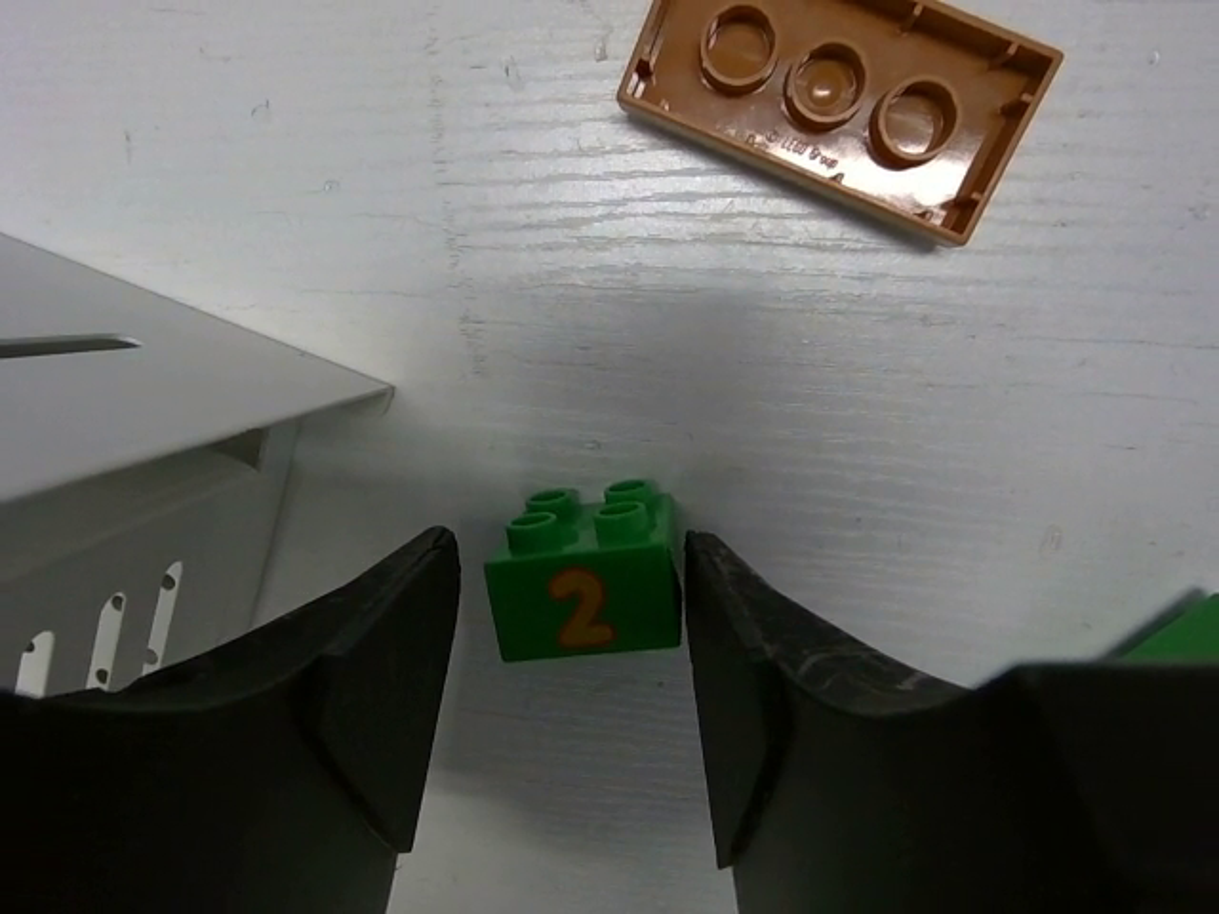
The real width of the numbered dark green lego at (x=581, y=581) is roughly 3.2 centimeters.
